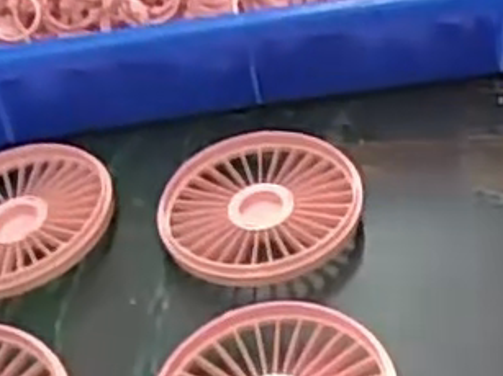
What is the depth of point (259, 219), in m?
0.427
